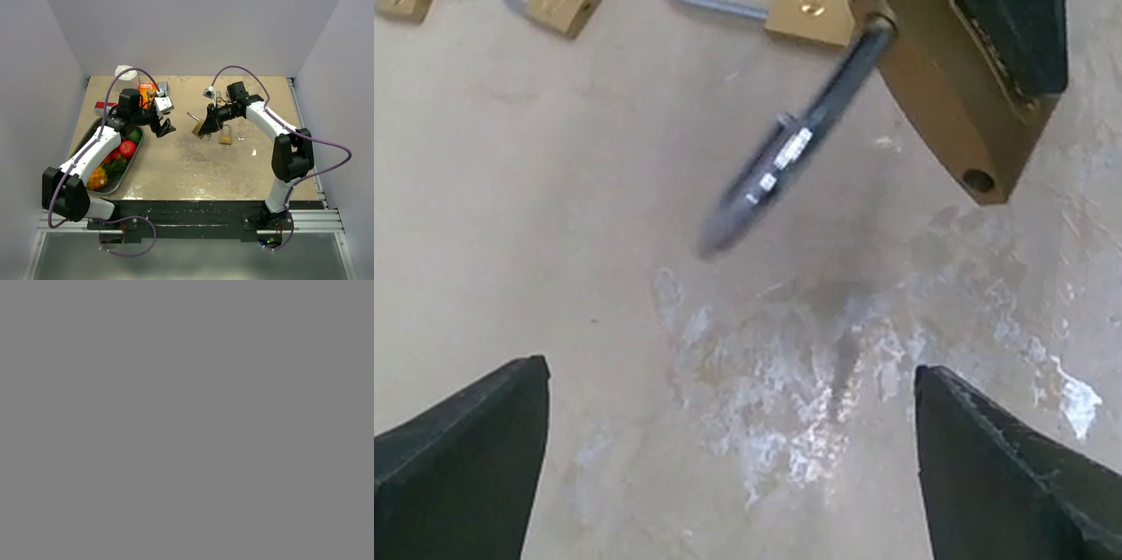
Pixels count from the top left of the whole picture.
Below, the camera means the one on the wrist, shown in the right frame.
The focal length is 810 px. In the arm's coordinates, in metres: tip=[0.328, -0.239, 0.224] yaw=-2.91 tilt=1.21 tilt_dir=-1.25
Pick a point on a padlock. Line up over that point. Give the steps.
Padlock: pixel (968, 93)
Spot straight below the gripper: (855, 480)
Offset right in the picture ≈ 0.049 m
Offset up in the picture ≈ 0.074 m
Picture right, in the arm's axes = (cos(yaw), sin(yaw)) = (cos(-2.91), sin(-2.91)) = (-0.973, -0.230)
Picture up, in the arm's axes = (-sin(yaw), cos(yaw)) = (0.230, -0.973)
Move = offset right × picture right + offset up × picture up = 0.049 × (-0.973, -0.230) + 0.074 × (0.230, -0.973) = (-0.031, -0.083) m
New position = tip + move = (0.328, -0.239) + (-0.031, -0.083) = (0.297, -0.322) m
Distance to move = √((-0.031)² + (-0.083)²) = 0.089 m
Already lined up (within 0.02 m)? 0.089 ≥ 0.02, so no
